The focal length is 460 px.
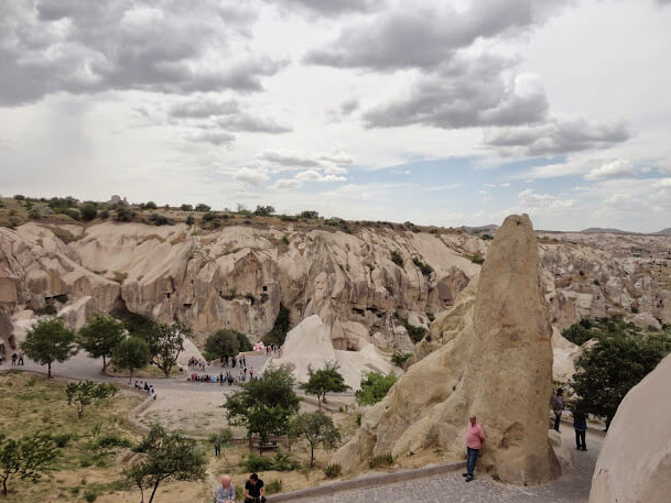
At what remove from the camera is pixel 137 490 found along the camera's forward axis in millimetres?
14806

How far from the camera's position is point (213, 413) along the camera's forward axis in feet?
85.1

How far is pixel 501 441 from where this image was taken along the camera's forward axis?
918 cm

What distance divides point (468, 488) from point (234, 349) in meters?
36.3

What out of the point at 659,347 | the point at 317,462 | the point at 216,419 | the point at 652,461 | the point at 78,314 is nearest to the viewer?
the point at 652,461

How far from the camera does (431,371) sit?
13.6 meters

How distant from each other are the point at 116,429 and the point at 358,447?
1348 cm

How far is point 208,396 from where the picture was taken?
96.4 feet

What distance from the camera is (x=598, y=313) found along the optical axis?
7135 centimetres

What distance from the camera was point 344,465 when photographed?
48.0ft

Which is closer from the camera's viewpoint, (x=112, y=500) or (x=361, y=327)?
(x=112, y=500)

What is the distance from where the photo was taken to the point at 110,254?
191 feet

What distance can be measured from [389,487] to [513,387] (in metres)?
3.20

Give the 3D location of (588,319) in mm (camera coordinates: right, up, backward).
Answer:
(37865, -10226, -68456)

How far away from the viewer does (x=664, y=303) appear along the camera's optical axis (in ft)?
242

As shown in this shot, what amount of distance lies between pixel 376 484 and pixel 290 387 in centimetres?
1495

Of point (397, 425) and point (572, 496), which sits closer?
point (572, 496)

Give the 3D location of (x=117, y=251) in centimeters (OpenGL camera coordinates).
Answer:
(-2760, -2, -5888)

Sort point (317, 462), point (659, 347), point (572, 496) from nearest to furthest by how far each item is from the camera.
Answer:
point (572, 496)
point (659, 347)
point (317, 462)

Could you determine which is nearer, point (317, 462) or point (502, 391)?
point (502, 391)

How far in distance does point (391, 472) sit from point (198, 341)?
149ft

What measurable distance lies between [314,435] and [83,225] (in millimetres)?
56294

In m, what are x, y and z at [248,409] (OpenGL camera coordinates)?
(-4.09, -7.48, -21.78)
